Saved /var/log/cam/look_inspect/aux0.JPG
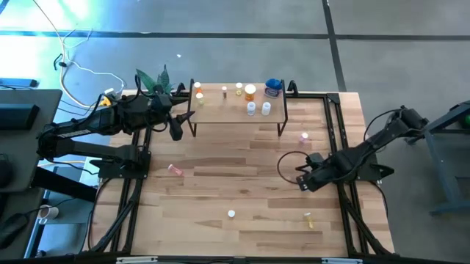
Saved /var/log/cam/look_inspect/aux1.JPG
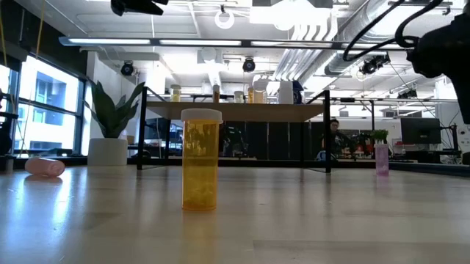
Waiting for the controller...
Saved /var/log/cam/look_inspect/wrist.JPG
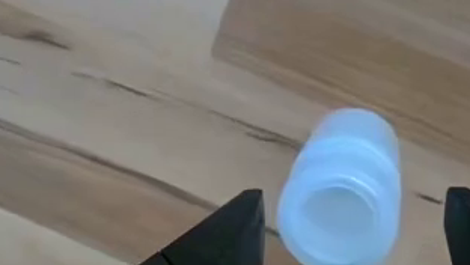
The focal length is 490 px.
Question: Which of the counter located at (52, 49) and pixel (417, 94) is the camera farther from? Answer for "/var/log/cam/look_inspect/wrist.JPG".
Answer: the counter located at (52, 49)

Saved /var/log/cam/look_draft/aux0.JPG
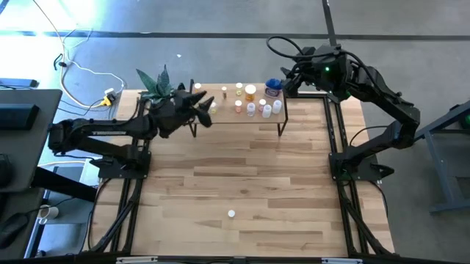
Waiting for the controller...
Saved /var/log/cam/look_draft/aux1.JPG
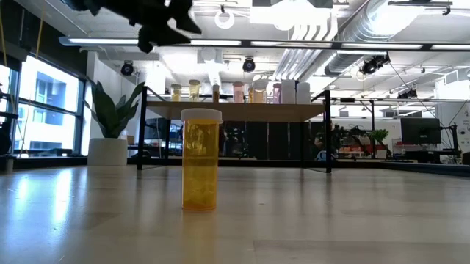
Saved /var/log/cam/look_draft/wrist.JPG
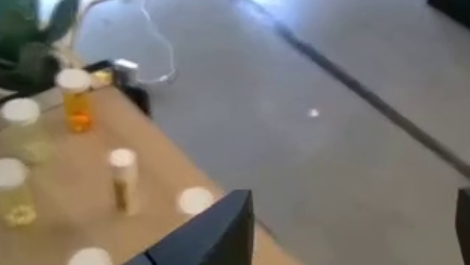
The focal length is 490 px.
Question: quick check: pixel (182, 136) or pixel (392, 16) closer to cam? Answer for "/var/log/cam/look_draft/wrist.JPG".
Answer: pixel (182, 136)

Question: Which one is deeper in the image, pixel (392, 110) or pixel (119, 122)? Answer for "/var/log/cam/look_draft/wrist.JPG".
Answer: pixel (392, 110)

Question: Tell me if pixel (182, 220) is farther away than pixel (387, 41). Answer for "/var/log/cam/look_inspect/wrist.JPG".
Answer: yes

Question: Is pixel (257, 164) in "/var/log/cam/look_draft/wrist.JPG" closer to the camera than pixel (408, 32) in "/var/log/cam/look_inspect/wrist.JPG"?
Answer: no

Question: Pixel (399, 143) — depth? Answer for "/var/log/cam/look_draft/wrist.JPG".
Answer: about 1.929 meters

